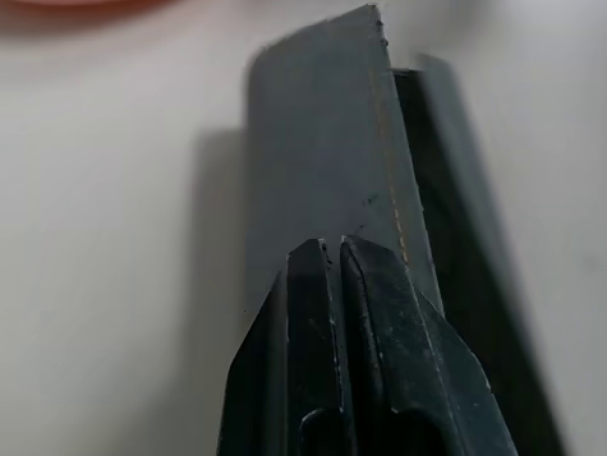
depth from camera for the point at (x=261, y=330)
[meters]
approximately 0.070 meters
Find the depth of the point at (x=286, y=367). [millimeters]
approximately 62 millimeters
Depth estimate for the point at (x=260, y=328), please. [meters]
approximately 0.071 meters
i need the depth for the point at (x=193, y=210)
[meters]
approximately 0.174 meters
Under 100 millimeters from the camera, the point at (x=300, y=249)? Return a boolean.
true
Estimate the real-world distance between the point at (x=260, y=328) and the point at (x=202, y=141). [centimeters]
approximately 13.1 centimeters
